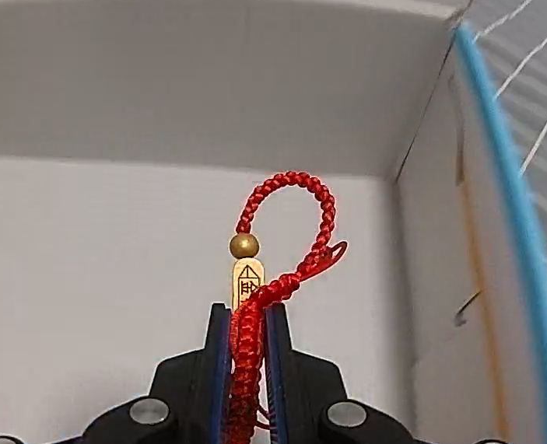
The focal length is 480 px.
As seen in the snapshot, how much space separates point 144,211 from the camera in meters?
0.263

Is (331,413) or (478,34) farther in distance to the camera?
(478,34)

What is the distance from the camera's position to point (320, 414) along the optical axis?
7.6cm

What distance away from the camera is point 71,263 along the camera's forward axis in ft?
0.797

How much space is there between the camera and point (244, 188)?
27.4 centimetres

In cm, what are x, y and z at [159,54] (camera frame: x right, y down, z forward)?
(-5.2, -7.8, 20.8)

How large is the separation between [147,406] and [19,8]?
0.630ft

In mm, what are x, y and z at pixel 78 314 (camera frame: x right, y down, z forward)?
(-99, 48, 228)

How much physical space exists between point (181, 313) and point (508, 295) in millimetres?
155

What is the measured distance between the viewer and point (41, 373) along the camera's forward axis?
0.688 feet

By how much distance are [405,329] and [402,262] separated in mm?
38

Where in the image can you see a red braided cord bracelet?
(287, 225)

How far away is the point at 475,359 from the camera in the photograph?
0.513 feet

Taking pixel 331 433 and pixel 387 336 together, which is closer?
pixel 331 433

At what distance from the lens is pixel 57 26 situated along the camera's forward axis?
19.2 centimetres

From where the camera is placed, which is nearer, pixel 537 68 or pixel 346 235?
pixel 346 235

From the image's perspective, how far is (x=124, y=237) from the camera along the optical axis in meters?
0.253

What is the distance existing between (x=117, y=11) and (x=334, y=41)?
9.7 cm
